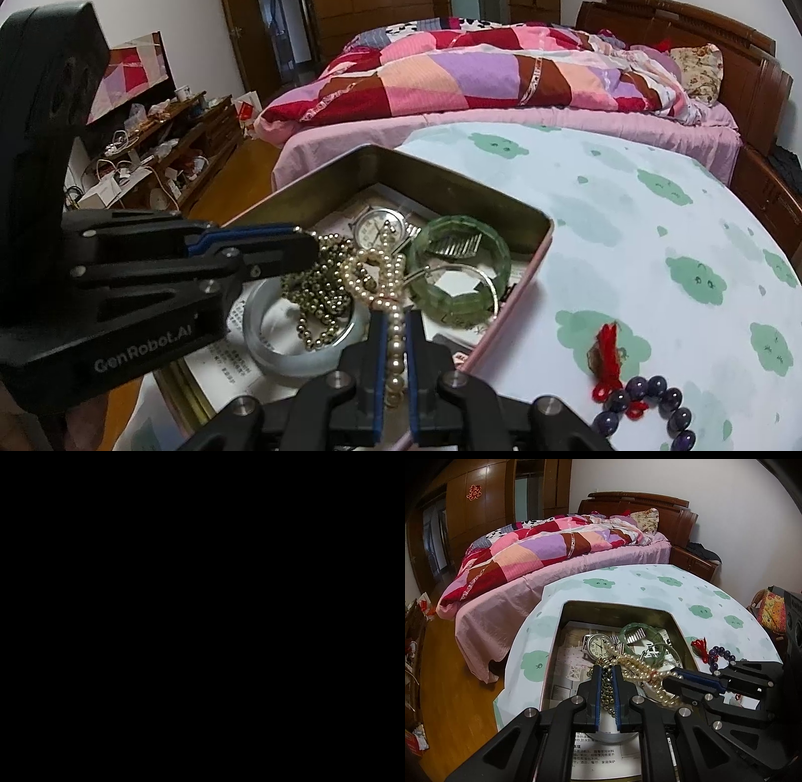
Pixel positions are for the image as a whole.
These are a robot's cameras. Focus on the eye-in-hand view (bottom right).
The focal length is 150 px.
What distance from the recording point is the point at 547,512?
2.255m

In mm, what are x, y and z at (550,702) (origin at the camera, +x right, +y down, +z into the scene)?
(-54, 71, 132)

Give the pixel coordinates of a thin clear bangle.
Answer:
[663,654]

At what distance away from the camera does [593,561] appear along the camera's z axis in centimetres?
84.4

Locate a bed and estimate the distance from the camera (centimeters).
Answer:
(553, 553), 70.8 centimeters

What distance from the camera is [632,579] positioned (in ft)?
1.114

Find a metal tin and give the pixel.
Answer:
(618, 608)

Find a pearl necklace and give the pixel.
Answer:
(635, 665)

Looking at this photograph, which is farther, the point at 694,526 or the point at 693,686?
the point at 694,526

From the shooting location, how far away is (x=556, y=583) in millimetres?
311

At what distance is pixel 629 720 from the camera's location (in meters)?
0.067

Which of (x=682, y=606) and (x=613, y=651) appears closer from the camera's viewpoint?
(x=613, y=651)

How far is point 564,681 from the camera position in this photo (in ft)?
0.502

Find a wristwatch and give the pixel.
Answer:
(599,645)

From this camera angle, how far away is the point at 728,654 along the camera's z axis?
0.648 feet

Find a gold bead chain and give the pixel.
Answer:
(607, 697)

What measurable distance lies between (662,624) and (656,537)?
5.117 ft

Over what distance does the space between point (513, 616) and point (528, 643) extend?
55.4 centimetres

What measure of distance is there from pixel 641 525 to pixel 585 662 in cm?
172.9

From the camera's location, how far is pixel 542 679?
15.3 centimetres

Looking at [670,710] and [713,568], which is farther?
[713,568]

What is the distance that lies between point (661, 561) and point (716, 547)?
782 mm

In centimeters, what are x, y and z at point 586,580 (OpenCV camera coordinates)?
(-3.9, -10.8, 31.5)
